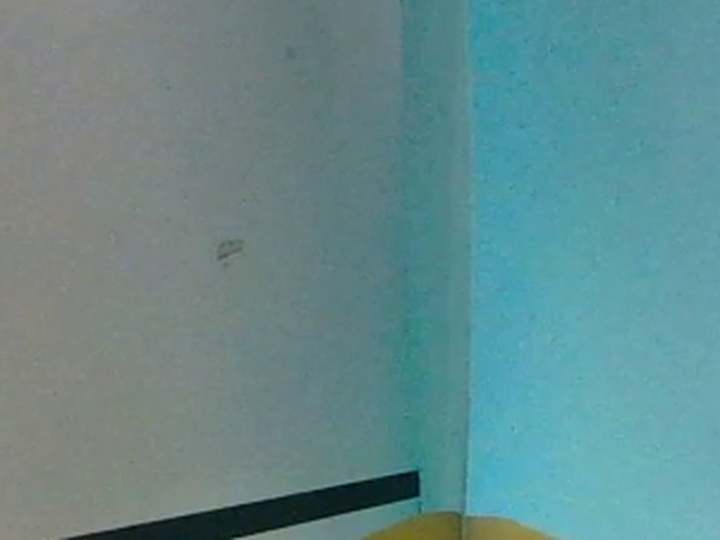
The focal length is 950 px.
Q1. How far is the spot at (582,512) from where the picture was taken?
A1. About 5.7 in.

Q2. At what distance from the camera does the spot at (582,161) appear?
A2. About 5.2 in.

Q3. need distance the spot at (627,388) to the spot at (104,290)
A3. About 3.3 in.

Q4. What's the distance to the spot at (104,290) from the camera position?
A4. About 3.7 in.

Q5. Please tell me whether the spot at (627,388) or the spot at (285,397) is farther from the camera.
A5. The spot at (627,388).

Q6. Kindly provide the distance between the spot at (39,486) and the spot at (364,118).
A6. About 2.2 in.

